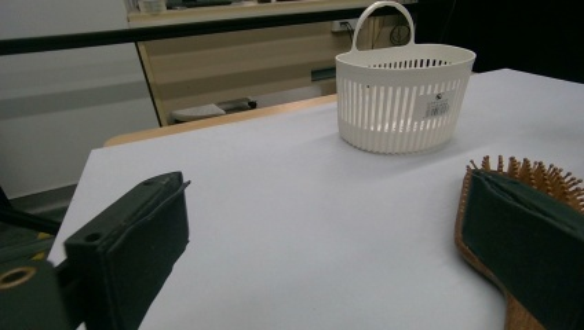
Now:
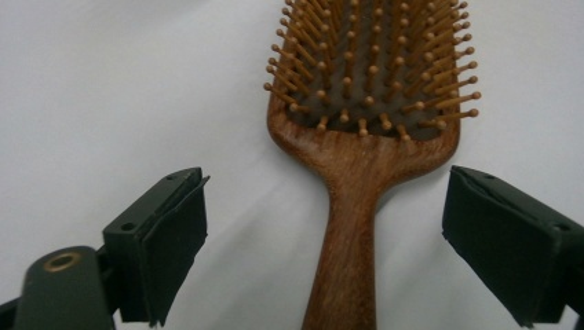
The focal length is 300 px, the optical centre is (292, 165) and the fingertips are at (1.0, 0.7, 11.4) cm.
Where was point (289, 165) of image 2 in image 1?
[466, 272]
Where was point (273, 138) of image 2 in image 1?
[460, 249]
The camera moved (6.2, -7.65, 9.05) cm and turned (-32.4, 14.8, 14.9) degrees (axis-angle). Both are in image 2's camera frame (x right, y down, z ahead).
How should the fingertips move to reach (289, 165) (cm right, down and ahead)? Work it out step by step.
Same point in image 1: (466, 272)
Lens distortion: small
Without the rotation = (466, 272) rotated by (32.4, -14.8, -14.9) degrees = (371, 62)
Disparity in y = 62 − 165 = -103 px
Pixels from centre = 62 − 165 = -103 px
Depth = (focal length × move down − pixels from centre × move ahead) / disparity = (300 × (-7.65) − (-103) × 9.05) / (-103) = (-2295 − (-932.15)) / (-103) = -1362.85 / (-103) = 13.2 cm
Right of the camera = (x − centre x) × depth / focal length = (289 − 292) × 13.2 / 300 = -0.1 cm
Down from the camera = (y − centre y) × depth / focal length = (165 − 165) × 13.2 / 300 = 0.0 cm
From the fingertips = (right, down, depth) − fingertips = (-0.1, 0.0, 13.2) − (1.0, 0.7, 11.4) = (-1.1, -0.7, 1.8) cm
Between the fingers? no
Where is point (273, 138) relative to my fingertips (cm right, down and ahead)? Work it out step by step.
Same point in image 1: (460, 249)
Lens distortion: small
Without the rotation = (460, 249) rotated by (32.4, -14.8, -14.9) degrees = (366, 42)
Disparity in y = 42 − 138 = -96 px
Pixels from centre = 42 − 165 = -123 px
Depth = (focal length × move down − pixels from centre × move ahead) / disparity = (300 × (-7.65) − (-123) × 9.05) / (-96) = (-2295 − (-1113.15)) / (-96) = -1181.85 / (-96) = 12.3 cm
Right of the camera = (x − centre x) × depth / focal length = (273 − 292) × 12.3 / 300 = -0.8 cm
Down from the camera = (y − centre y) × depth / focal length = (138 − 165) × 12.3 / 300 = -1.1 cm
From the fingertips = (right, down, depth) − fingertips = (-0.8, -1.1, 12.3) − (1.0, 0.7, 11.4) = (-1.8, -1.8, 0.9) cm
Between the fingers? no
